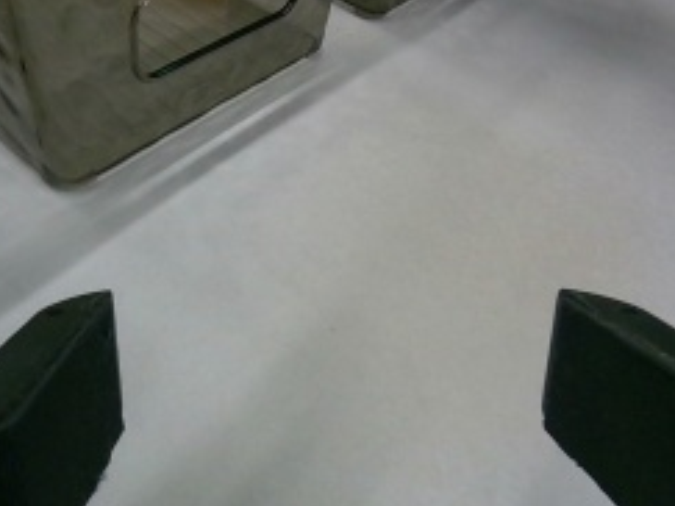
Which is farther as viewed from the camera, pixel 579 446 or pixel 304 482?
pixel 304 482

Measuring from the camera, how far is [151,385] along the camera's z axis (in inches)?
6.57

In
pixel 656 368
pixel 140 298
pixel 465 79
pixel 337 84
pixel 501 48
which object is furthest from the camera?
pixel 501 48

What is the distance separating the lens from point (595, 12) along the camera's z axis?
374 millimetres

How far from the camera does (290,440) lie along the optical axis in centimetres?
16.6

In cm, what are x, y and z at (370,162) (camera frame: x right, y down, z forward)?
(1.3, -3.6, 24.8)

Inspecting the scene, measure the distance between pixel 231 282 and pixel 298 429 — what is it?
5.4 centimetres

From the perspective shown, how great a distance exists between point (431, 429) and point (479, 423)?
0.015m

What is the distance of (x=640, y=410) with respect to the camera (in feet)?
0.266

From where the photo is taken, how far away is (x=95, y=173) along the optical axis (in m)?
0.209

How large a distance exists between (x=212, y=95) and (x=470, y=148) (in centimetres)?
11.1

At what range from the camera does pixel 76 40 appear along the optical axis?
6.66 inches

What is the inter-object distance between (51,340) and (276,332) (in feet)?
0.370

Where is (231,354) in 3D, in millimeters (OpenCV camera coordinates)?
(-32, 31, 179)

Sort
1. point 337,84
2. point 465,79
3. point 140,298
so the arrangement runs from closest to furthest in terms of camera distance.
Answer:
point 140,298
point 337,84
point 465,79

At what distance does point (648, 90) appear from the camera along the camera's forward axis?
32.9 centimetres

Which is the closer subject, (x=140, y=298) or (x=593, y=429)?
(x=593, y=429)

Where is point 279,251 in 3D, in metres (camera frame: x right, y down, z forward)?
(-0.021, 0.000, 0.208)

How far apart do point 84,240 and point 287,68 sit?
5.11 inches

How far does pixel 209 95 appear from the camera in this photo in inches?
9.33

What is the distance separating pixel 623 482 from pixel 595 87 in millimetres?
277

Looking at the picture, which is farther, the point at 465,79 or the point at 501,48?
the point at 501,48

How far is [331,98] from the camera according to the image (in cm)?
26.9
